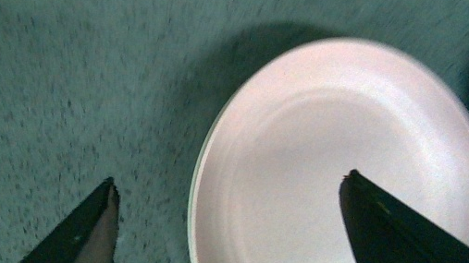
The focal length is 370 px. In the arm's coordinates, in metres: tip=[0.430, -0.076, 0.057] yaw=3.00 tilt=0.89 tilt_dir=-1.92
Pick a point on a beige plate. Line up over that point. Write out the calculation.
Beige plate: pixel (336, 106)
Where the gripper would land: (144, 215)
Error right in the image ≈ 0.135 m
Error up in the image ≈ 0.083 m
Image right, in the arm's axes = (cos(yaw), sin(yaw)) = (cos(3.00), sin(3.00)) = (-0.990, 0.141)
Image up, in the arm's axes = (-sin(yaw), cos(yaw)) = (-0.141, -0.990)
Move = error right × image right + error up × image up = 0.135 × (-0.990, 0.141) + 0.083 × (-0.141, -0.990) = (-0.145, -0.063) m
Target = tip + move = (0.430, -0.076) + (-0.145, -0.063) = (0.285, -0.139) m
Distance to move = √((-0.145)² + (-0.063)²) = 0.158 m
Lined up already (within 0.02 m)? 0.158 ≥ 0.02, so no
